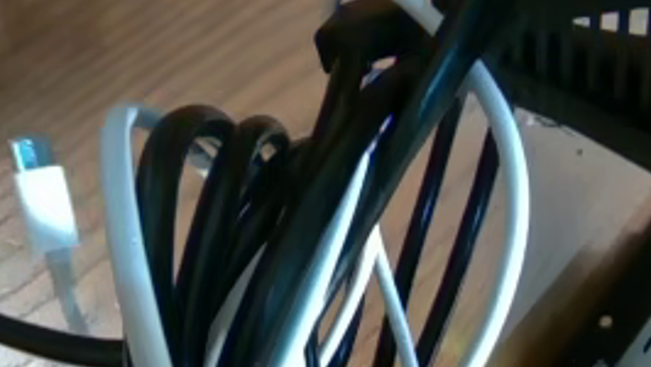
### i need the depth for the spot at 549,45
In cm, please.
16.5 cm

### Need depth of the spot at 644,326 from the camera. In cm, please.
43.2 cm

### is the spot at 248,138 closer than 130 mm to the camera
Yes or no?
Yes

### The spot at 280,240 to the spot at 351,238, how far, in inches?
0.3 in

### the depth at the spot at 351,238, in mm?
93 mm

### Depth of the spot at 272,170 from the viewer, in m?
0.097 m

